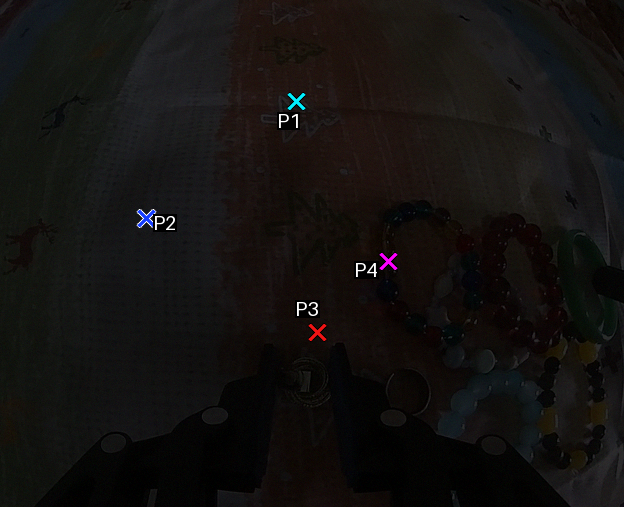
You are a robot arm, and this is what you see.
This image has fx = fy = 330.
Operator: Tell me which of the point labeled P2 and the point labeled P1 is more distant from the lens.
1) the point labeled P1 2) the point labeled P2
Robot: 1) the point labeled P1
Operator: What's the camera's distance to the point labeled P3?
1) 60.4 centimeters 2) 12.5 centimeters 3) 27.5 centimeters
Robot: 2) 12.5 centimeters
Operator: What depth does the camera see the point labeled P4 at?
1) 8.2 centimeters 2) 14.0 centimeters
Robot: 2) 14.0 centimeters
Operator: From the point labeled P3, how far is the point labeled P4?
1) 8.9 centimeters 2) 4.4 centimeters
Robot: 2) 4.4 centimeters
